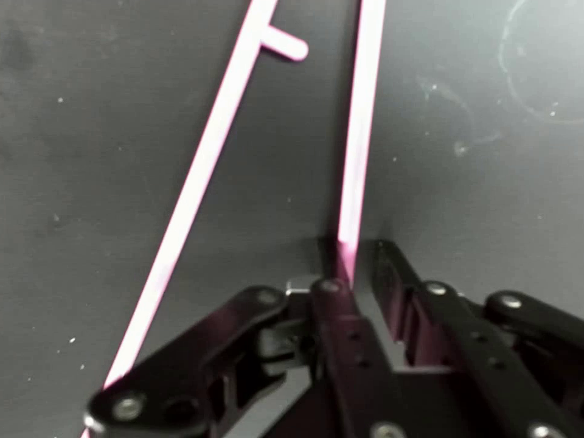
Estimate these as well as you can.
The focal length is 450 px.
Query: Relative to the camera, is pixel (x=59, y=113) nearer than pixel (x=572, y=281)?
Result: Yes
Query: Relative to the camera, is pixel (x=52, y=219) nearer than pixel (x=413, y=351)?
Result: No
Query: Based on this photo, what's the distance between pixel (x=95, y=39) and pixel (x=59, y=113)? Use a full sentence.
Result: Between pixel (x=95, y=39) and pixel (x=59, y=113), the distance is 2.8 centimeters.
Query: What distance is pixel (x=323, y=160) from the camera at? Use a full sentence.
Result: The image puts pixel (x=323, y=160) at a depth of 16.0 centimeters.
Query: Estimate the camera's range to pixel (x=95, y=39). Use a full sentence.
Result: From the viewpoint of this photo, pixel (x=95, y=39) is 14.5 centimeters away.
Query: What is the distance between the camera and pixel (x=349, y=177)? Use a full sentence.
Result: The distance from the camera to pixel (x=349, y=177) is 16.1 centimeters.
